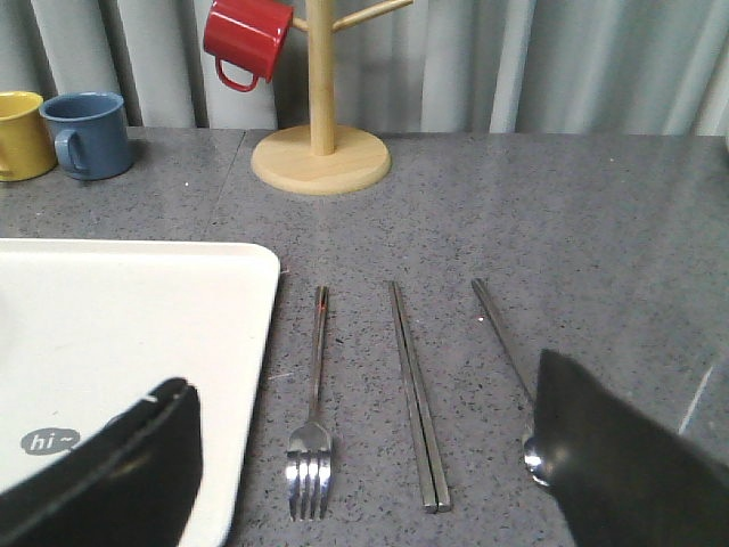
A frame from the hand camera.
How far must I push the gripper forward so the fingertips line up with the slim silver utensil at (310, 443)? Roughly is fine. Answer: Approx. 16 cm
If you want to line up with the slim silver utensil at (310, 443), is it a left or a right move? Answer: Left
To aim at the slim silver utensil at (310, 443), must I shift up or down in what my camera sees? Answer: Down
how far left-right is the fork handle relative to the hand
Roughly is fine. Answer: Left: 3 cm
